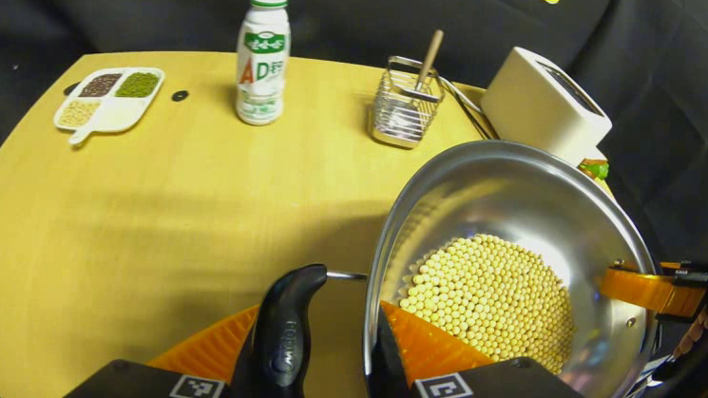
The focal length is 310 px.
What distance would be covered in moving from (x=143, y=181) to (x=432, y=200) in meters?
0.303

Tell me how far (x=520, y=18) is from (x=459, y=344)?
778 millimetres

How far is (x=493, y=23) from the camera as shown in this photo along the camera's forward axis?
0.541 meters

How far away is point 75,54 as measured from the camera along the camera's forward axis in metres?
0.369

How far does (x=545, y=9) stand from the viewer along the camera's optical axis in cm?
50.7

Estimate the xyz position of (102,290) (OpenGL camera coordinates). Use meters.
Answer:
(-0.231, -0.108, -0.202)

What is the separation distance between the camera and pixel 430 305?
0.192m

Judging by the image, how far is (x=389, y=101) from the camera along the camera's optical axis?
0.380 m

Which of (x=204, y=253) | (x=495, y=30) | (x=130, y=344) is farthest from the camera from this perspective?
(x=495, y=30)

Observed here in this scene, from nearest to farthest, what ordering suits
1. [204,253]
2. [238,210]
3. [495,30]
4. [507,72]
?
1. [204,253]
2. [238,210]
3. [507,72]
4. [495,30]

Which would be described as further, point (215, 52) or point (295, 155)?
point (215, 52)

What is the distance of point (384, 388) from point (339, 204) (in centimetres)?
27.0

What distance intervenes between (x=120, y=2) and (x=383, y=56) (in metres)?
0.588

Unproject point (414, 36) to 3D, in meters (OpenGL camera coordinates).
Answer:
(0.145, 0.398, -0.572)

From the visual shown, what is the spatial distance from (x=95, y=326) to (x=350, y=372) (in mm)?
236

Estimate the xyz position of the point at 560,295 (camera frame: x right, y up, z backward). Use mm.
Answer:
(188, -104, -216)

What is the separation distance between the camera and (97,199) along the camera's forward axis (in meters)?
0.251

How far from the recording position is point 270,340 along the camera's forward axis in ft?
0.321

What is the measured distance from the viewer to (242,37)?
0.277 m

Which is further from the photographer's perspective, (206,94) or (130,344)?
(206,94)

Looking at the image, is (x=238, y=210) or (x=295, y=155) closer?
(x=238, y=210)

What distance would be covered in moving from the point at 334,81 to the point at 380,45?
0.191 metres

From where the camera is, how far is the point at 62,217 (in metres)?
0.221
